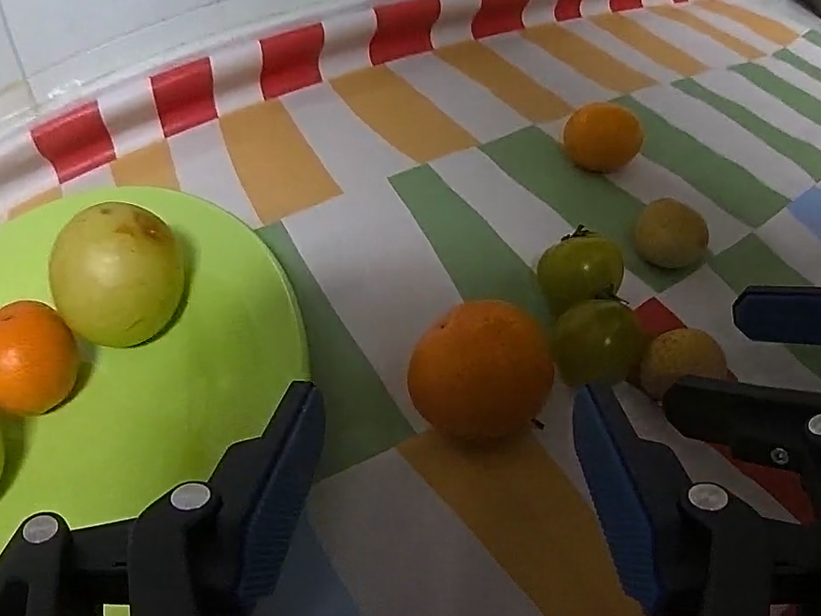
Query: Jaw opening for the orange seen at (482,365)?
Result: 4.0 centimetres
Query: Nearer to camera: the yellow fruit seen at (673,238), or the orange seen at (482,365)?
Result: The orange
